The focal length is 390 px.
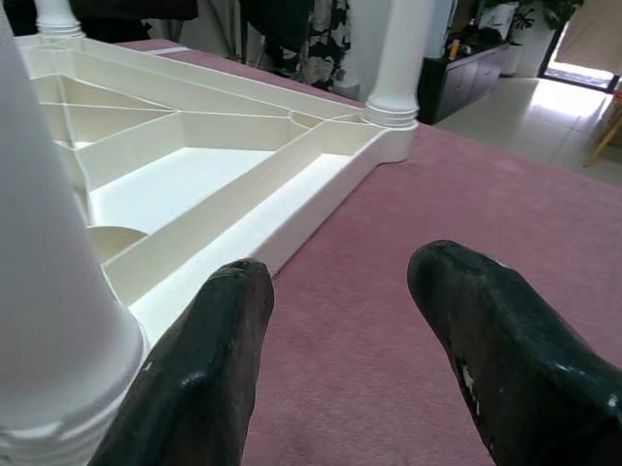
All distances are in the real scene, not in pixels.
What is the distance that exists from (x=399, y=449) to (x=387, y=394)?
0.025 metres

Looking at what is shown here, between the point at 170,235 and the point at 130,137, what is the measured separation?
13.9 cm

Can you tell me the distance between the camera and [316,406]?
17.2cm

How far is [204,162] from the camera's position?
34.7cm

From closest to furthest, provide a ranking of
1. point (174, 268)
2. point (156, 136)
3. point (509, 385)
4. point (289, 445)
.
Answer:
point (509, 385)
point (289, 445)
point (174, 268)
point (156, 136)

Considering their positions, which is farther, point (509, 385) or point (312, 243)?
point (312, 243)

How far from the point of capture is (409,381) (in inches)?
7.40

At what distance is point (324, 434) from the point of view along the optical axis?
0.162m

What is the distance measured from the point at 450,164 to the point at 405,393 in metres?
0.281

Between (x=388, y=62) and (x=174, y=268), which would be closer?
(x=174, y=268)

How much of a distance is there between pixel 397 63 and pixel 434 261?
30.5 centimetres

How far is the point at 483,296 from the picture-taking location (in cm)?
7.0

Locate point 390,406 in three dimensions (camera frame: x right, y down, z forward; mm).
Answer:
(35, 80, 176)

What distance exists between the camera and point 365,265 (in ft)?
0.830

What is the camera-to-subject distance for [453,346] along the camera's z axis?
0.269ft

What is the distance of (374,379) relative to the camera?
0.611ft

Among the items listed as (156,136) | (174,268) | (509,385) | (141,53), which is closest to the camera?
(509,385)

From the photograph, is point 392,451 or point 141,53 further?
point 141,53

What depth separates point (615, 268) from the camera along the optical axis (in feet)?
0.935

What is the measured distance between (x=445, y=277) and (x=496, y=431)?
0.030 meters

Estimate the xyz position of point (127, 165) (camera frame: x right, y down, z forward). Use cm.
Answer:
(-14.9, -5.1, 31.2)

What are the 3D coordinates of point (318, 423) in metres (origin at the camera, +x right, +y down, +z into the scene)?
(0.002, 0.083, 0.165)

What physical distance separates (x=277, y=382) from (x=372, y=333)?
5.8cm
